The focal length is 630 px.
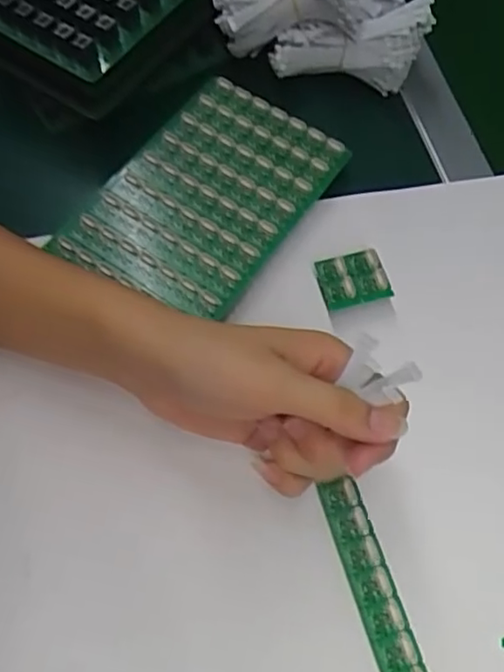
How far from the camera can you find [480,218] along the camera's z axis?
0.426 m

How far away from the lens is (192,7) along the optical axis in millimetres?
437

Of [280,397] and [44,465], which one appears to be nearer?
[280,397]

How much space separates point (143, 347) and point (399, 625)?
0.625 feet

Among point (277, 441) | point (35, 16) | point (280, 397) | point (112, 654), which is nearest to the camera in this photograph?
point (280, 397)

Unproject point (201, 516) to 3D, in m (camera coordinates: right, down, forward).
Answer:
(-0.029, 0.103, 0.364)

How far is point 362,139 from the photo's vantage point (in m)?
0.499

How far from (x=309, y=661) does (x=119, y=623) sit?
0.106m

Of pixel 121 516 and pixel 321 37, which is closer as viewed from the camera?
pixel 121 516

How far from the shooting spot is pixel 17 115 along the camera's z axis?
0.472 meters

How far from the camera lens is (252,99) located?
45.5 centimetres

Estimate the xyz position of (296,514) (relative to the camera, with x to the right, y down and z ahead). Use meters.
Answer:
(0.025, 0.100, 0.352)

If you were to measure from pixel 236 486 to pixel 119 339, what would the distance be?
11.7 centimetres

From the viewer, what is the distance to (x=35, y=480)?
0.375 meters

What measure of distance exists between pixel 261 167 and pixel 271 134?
0.100ft

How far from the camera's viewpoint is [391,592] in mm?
325

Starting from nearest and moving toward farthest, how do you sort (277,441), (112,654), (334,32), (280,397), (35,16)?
(280,397)
(277,441)
(112,654)
(35,16)
(334,32)

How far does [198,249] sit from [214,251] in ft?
0.034

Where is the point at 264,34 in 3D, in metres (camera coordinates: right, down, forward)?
(0.009, -0.216, 0.444)

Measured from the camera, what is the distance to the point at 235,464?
0.360m

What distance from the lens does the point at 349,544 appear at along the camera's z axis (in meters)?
0.335

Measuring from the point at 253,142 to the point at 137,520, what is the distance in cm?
26.3

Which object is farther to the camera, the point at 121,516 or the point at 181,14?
the point at 181,14
